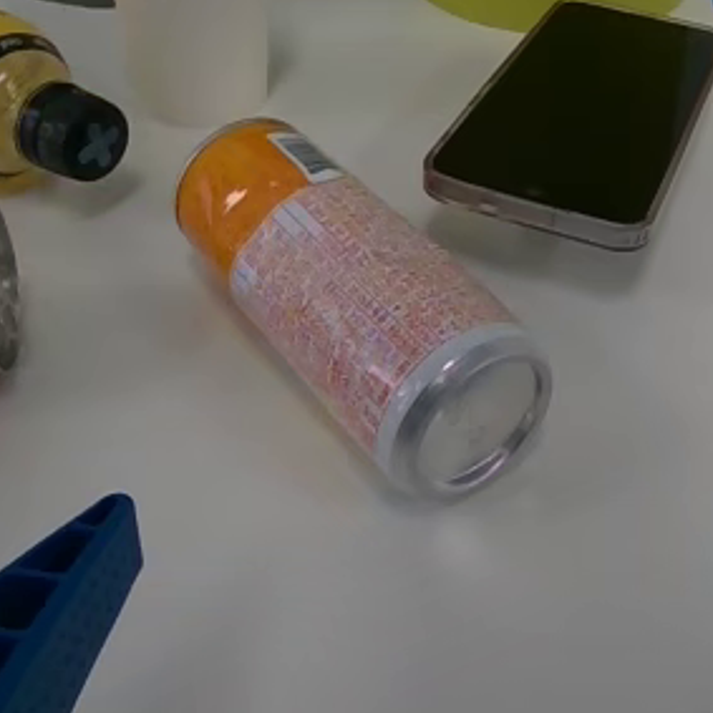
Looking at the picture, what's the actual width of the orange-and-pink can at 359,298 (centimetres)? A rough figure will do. 5 cm.
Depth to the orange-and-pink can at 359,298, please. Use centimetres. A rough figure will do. 26 cm.
